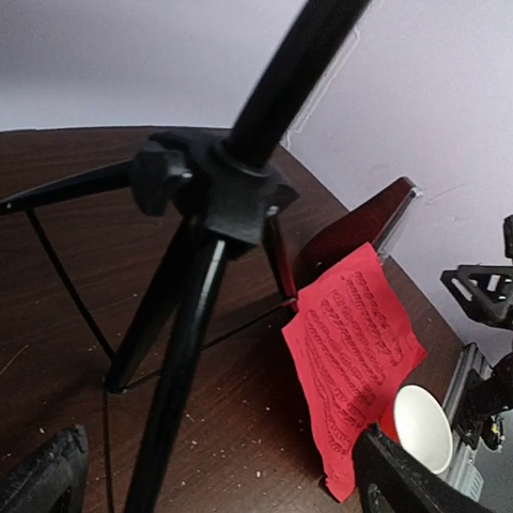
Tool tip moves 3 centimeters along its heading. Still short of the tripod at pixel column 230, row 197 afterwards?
Yes.
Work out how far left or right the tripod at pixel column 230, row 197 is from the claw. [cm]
0.3 centimeters to the right.
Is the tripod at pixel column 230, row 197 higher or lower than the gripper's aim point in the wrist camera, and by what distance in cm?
5.7 centimeters up.
